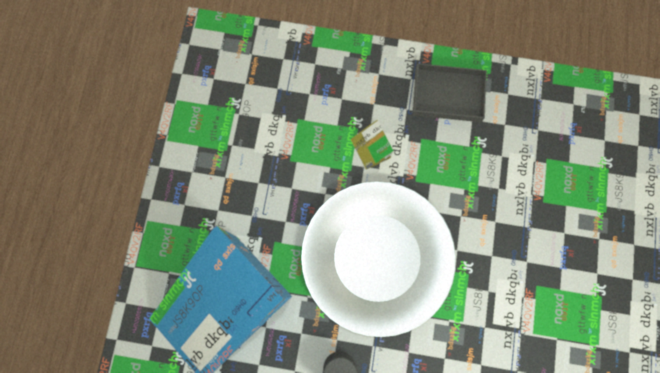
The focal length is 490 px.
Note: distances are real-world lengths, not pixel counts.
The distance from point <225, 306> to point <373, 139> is 28.3 cm.
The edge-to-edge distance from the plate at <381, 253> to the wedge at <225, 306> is 2.4 cm.
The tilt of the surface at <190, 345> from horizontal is 40°.
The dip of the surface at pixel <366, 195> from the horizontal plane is 19°.
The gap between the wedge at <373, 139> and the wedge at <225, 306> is 18.7 cm.
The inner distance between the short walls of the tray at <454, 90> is 9.2 cm.
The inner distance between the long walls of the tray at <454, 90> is 6.7 cm.
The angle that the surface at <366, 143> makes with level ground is 45°.
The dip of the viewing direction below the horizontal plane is 78°.
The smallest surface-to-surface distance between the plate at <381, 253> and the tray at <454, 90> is 10.6 cm.
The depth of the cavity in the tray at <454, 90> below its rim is 1.5 cm.
